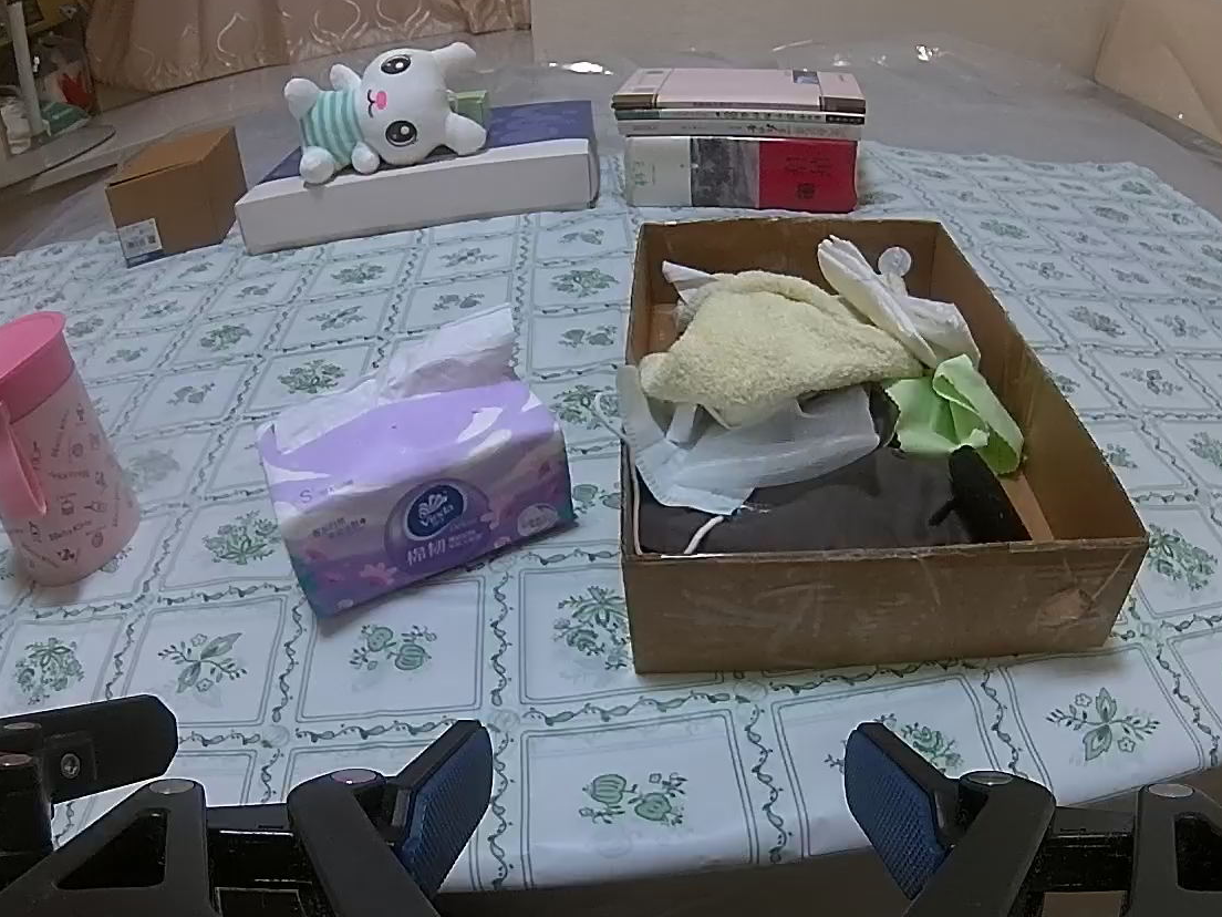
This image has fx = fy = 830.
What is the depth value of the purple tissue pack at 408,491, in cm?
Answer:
Close to 33.8 centimetres.
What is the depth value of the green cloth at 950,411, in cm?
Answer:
Close to 40.3 centimetres.
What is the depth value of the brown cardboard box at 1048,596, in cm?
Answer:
Close to 30.3 centimetres.
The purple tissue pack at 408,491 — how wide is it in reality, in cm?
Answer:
Around 7.9 centimetres, I'd say.
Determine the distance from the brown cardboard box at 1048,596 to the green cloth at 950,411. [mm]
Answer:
approx 133 millimetres
